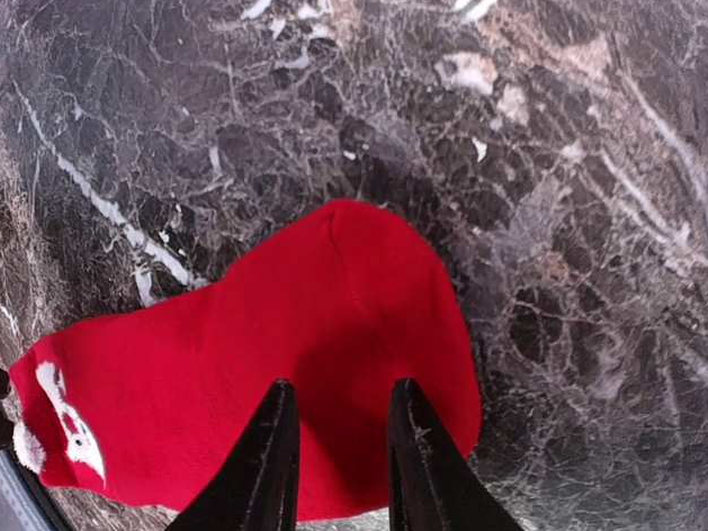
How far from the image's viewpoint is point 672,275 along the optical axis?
0.264 feet

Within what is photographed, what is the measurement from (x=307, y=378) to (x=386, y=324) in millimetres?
24

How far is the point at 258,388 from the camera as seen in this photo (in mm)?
97

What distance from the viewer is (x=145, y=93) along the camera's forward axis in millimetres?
125

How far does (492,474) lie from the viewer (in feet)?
0.320

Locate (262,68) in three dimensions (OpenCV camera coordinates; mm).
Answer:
(-29, -63, 110)

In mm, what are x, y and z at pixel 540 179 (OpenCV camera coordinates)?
(48, -22, 90)

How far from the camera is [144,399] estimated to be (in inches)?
4.57

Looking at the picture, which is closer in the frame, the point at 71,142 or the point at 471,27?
the point at 471,27

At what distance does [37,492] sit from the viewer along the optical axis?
0.184 metres

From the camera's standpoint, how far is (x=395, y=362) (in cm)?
8.7

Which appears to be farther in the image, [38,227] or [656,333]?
[38,227]

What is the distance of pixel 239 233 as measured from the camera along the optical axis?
11.5cm

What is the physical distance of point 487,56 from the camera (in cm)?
9.1

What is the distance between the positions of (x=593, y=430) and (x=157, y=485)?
0.489 ft

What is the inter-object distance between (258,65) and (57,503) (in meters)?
0.293

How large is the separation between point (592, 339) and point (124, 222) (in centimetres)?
16.2

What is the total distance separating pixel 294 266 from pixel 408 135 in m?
0.046

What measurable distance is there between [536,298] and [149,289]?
0.419 ft

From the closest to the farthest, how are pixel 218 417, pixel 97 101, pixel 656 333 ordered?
1. pixel 656 333
2. pixel 218 417
3. pixel 97 101

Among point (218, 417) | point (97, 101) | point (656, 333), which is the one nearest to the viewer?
point (656, 333)

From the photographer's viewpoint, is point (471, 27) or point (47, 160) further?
point (47, 160)

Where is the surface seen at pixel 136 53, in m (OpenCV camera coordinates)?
(-0.090, -0.089, 0.127)
